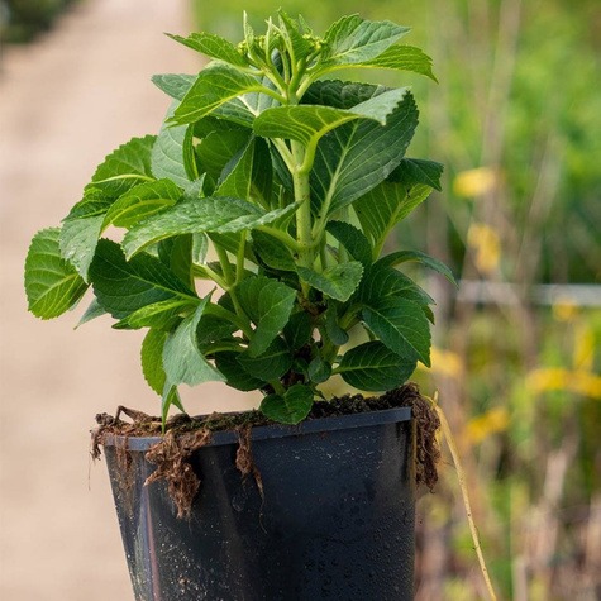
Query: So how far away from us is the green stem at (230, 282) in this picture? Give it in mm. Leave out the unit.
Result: 852
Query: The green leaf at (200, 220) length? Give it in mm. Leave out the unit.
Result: 92
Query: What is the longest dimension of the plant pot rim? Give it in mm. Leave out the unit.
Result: 170
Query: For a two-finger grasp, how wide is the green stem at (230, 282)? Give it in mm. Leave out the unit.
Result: 5
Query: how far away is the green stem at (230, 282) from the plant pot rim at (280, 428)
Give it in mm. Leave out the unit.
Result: 103
